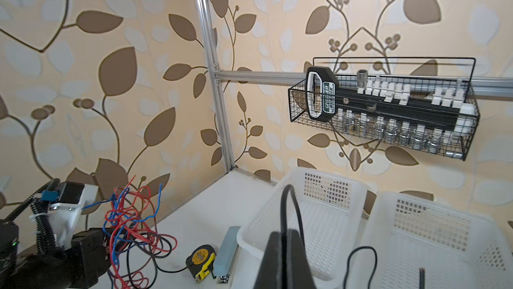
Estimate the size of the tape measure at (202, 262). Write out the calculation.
Physical size ≈ 6.9 cm
Edges: (194, 251), (211, 273)
Size in the image = √((211 - 194)² + (273 - 251)²) = 28 px
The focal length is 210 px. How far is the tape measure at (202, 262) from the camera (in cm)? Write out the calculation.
Distance = focal length · physical size / size in the image = 210 · 6.9 / 28 = 51.8 cm
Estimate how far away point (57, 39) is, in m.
0.519
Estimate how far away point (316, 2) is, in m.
0.589
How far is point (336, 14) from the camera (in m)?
0.569
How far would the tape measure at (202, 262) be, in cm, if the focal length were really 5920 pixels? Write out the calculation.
Distance = focal length · physical size / size in the image = 5920 · 6.9 / 28 = 1458.9 cm
